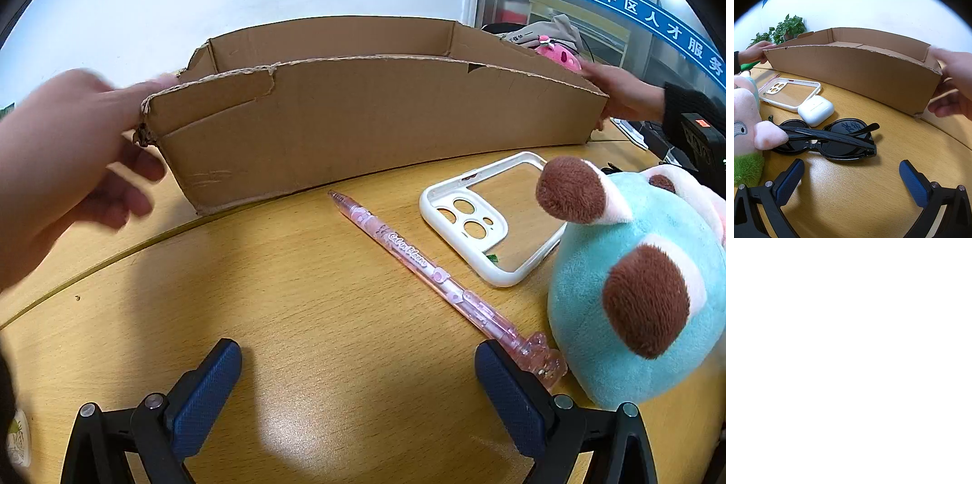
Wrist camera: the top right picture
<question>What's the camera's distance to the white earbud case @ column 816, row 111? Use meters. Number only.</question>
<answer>0.133</answer>
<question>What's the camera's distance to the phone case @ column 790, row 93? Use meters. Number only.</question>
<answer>0.187</answer>
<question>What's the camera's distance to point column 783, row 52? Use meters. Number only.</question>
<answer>0.190</answer>
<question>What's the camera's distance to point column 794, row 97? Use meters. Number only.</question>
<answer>0.177</answer>
